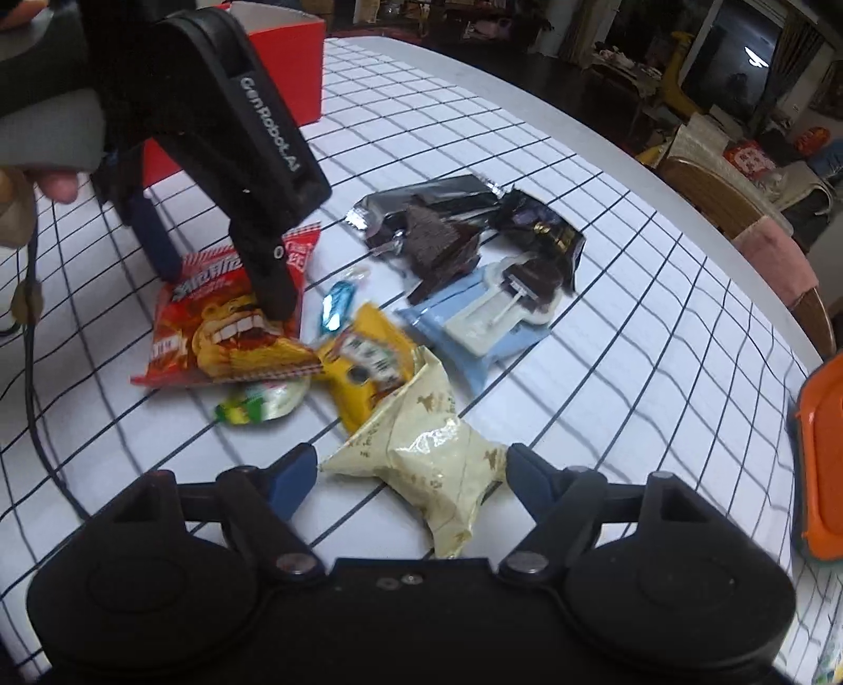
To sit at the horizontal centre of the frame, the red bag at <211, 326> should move right.
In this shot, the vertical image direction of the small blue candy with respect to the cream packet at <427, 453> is up.
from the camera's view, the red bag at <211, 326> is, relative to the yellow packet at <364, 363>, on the left.
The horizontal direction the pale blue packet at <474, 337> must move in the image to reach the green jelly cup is left.
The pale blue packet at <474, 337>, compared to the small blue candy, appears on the right side in the image.
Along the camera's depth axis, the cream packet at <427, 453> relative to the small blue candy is closer.
